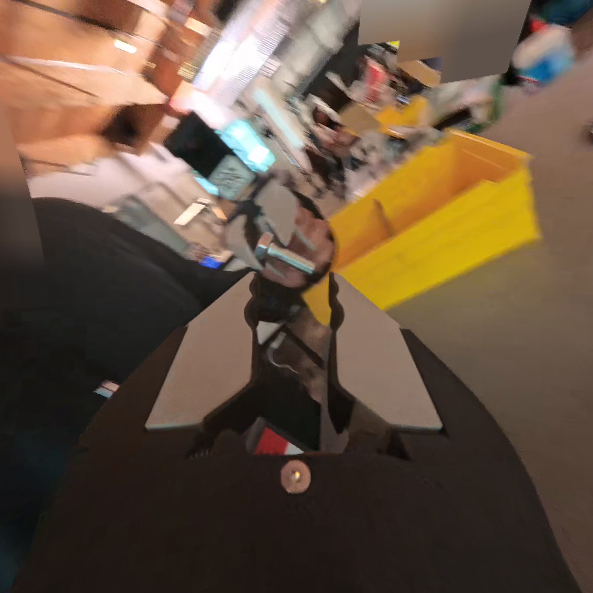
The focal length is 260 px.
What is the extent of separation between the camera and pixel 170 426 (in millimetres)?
62

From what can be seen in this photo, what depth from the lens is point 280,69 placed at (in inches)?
178.41

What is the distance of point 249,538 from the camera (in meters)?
0.042

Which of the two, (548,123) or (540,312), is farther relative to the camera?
(548,123)

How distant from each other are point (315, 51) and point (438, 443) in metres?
6.162

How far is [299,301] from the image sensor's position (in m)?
0.365

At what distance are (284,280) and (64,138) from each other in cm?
524.6

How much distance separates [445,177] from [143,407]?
1.724ft

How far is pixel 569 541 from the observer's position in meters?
0.152

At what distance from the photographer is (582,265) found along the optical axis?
0.251m

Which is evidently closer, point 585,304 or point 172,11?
point 585,304

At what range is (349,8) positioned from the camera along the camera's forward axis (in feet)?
14.119

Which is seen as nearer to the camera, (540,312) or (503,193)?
(540,312)

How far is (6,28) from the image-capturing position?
91.01 inches

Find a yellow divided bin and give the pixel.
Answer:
(436, 210)

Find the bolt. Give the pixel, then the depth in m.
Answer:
(283,256), 0.160 m

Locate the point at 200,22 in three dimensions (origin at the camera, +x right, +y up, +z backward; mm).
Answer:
(-1297, 3659, -3481)

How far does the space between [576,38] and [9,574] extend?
4654 millimetres

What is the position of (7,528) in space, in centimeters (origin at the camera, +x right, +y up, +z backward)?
(-18.6, -15.0, -16.3)
